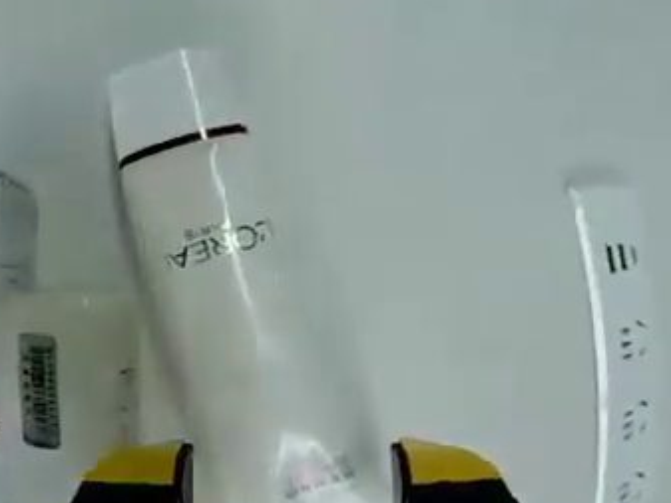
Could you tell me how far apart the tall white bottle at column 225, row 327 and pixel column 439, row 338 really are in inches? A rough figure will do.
Approx. 3 inches.
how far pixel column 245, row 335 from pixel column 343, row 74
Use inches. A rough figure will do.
Approx. 4 inches.
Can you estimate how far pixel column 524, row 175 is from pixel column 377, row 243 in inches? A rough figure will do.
Approx. 3 inches.
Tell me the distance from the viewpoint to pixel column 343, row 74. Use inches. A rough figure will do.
Approx. 6 inches.
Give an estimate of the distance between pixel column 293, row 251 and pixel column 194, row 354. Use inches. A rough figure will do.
Approx. 2 inches.
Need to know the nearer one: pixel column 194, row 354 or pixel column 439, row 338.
Pixel column 194, row 354.
